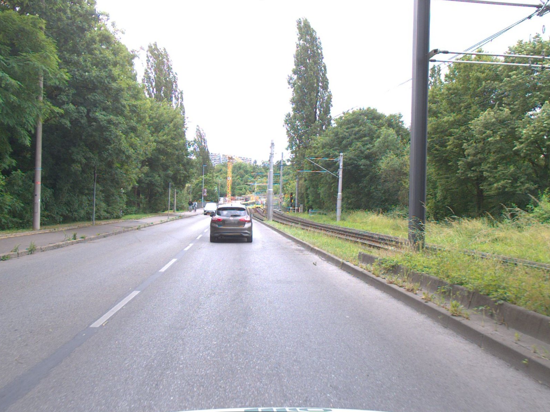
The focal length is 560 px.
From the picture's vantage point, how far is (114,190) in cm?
3689

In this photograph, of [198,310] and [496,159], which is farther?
[496,159]

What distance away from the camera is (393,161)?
56690 mm

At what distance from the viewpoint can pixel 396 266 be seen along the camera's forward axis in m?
11.5

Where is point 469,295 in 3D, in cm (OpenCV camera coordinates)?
(276, 121, 797)

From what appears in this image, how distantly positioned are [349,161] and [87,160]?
3670 centimetres

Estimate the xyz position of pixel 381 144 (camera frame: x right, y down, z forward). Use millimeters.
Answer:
(11515, -6315, 60215)

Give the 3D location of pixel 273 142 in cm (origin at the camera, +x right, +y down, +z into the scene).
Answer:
(-16, -514, 4714)

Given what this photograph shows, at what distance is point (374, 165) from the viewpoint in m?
63.4

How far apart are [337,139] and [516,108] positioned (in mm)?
30968

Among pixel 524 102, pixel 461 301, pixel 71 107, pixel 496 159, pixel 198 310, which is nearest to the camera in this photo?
pixel 461 301

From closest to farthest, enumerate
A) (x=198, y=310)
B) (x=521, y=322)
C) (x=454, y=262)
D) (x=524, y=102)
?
1. (x=521, y=322)
2. (x=198, y=310)
3. (x=454, y=262)
4. (x=524, y=102)

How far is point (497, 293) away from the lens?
727 centimetres

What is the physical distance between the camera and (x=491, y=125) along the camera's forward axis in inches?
1432

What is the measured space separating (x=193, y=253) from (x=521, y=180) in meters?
25.1

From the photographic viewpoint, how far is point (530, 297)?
22.3 ft

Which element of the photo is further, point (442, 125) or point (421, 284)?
point (442, 125)

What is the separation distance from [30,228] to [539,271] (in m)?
26.0

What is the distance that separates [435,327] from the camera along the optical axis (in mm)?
7348

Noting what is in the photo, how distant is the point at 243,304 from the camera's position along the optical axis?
29.5ft

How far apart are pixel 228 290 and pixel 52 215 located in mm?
19466

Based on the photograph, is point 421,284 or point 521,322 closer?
point 521,322

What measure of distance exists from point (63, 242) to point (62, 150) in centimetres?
1085
